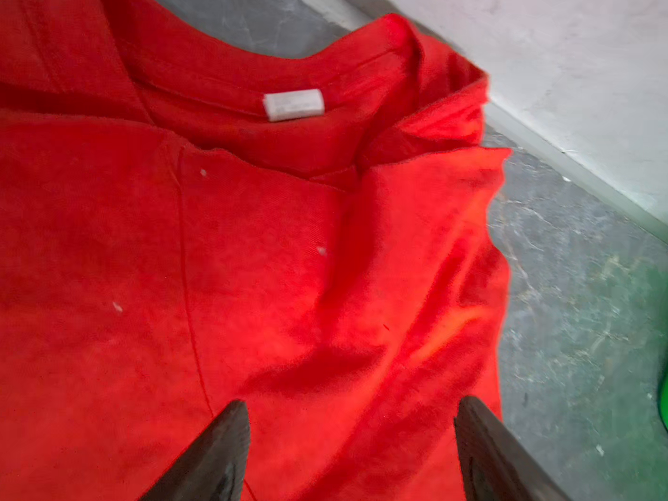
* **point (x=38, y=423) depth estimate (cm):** 12.0
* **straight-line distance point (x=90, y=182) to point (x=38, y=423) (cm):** 8.1
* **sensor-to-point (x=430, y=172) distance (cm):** 16.3
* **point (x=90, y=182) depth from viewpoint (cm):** 12.2
